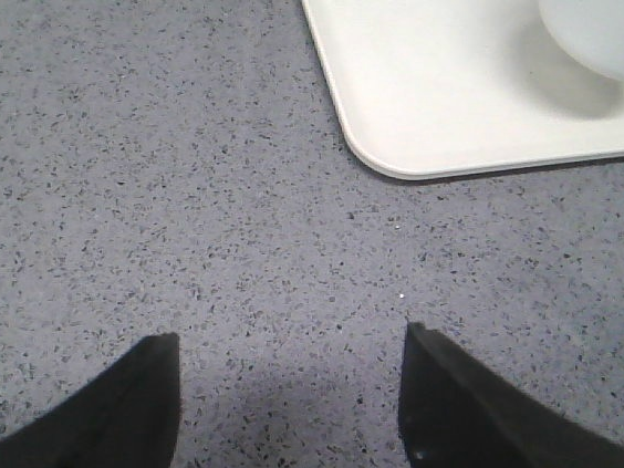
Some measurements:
In the gripper's camera frame, the direction toward the white mug is up.
Compared with the jaws, the white mug is off to the right.
Looking down the gripper's axis, the fingertips are behind the white mug by 19 cm.
